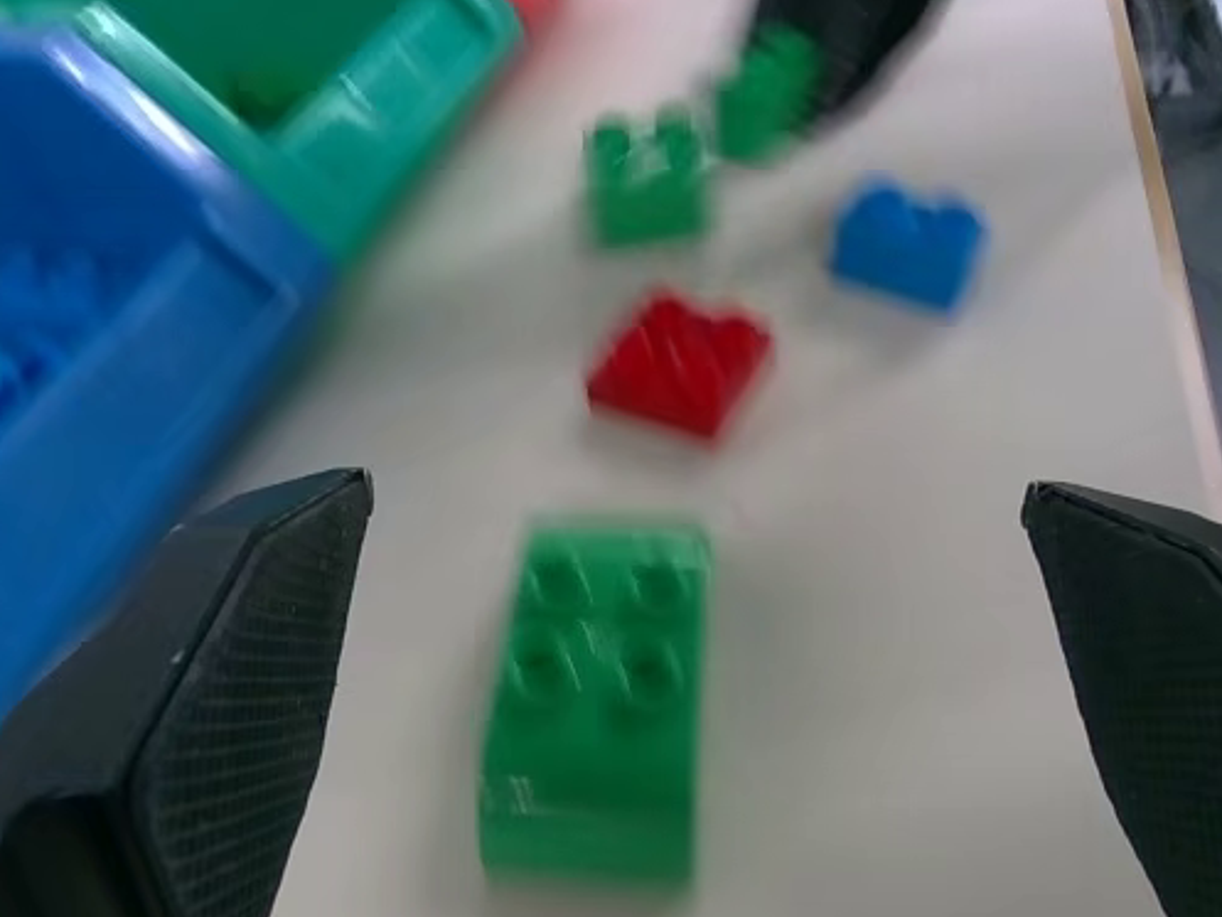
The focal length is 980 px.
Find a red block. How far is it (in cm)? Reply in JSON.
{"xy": [677, 369], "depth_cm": 20.5}
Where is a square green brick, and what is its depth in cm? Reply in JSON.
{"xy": [591, 741], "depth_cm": 14.7}
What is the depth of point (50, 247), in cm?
21.1
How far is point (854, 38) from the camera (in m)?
0.22
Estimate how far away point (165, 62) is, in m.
0.20
